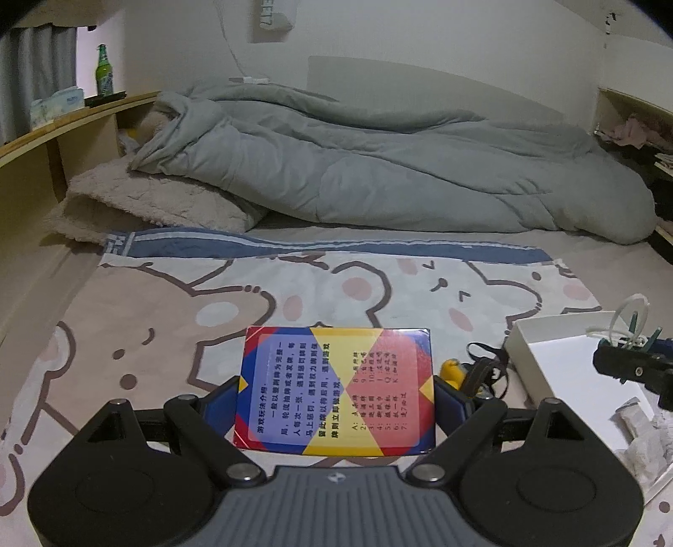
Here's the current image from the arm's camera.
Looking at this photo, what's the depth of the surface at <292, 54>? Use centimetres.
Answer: 81.6 cm
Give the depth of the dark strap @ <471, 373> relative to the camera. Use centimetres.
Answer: 31.0 cm
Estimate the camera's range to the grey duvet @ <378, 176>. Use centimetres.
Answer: 65.7 cm
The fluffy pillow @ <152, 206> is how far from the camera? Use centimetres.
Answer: 49.1 cm
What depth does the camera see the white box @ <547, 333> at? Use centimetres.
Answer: 40.7 cm
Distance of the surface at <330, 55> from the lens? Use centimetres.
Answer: 83.0 cm
